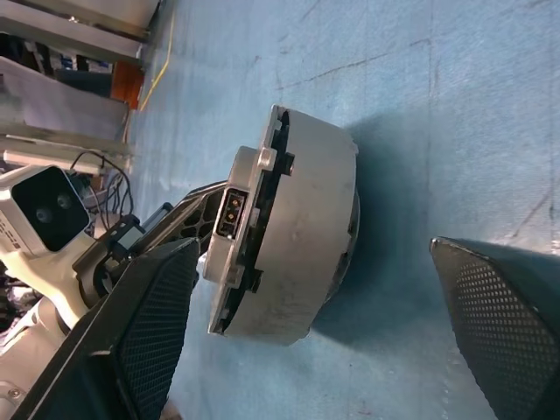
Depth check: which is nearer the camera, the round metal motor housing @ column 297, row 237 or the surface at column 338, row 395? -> Closer: the round metal motor housing @ column 297, row 237
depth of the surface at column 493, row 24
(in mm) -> Around 106 mm.
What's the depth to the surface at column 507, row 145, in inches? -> 3.9 in.
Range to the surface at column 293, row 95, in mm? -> Looks like 208 mm.
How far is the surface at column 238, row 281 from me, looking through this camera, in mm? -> Around 113 mm.
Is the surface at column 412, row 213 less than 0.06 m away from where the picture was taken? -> No
